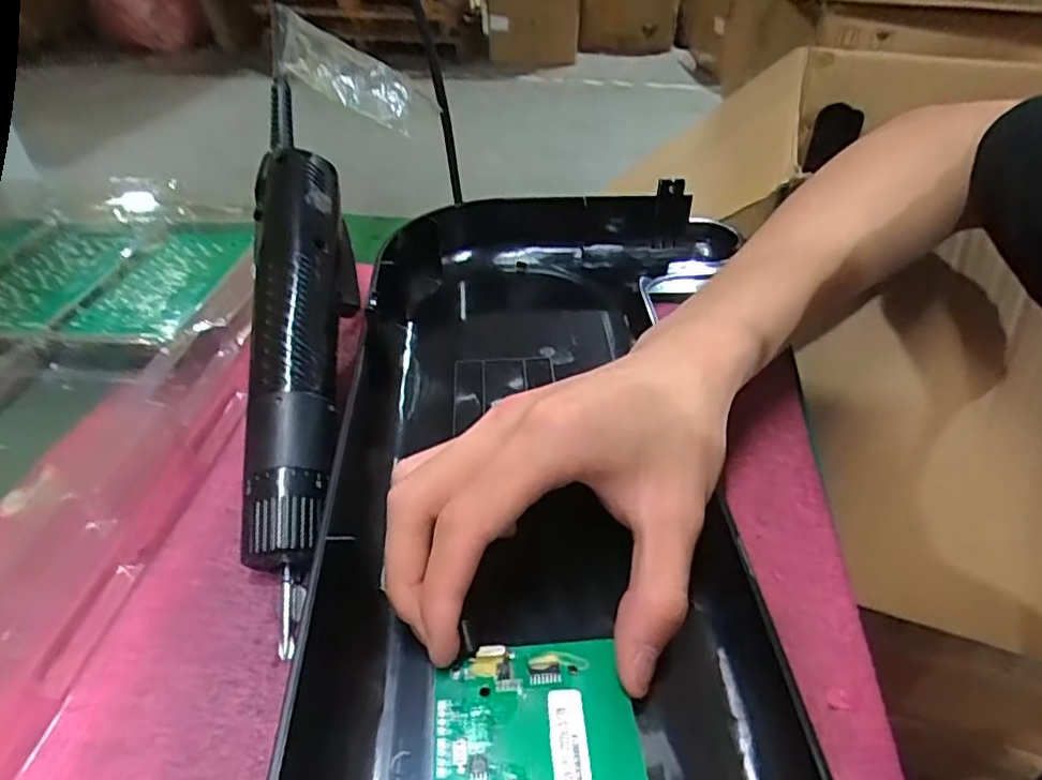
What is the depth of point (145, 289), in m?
0.34
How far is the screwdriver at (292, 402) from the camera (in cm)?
28.6
